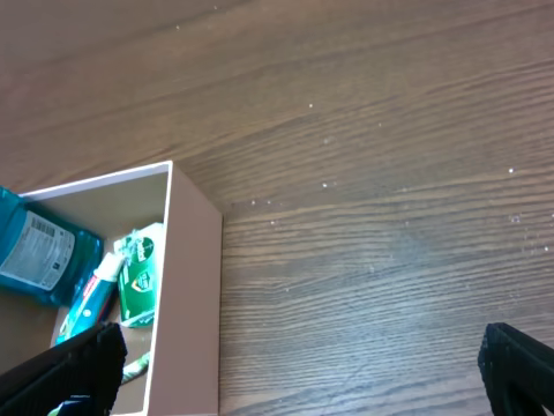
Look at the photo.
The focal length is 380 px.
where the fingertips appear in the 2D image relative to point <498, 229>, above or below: Below.
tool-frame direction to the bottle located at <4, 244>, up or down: Down.
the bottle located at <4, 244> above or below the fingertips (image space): Above.
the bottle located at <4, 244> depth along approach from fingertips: 19.2 centimeters.
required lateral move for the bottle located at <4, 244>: Left.
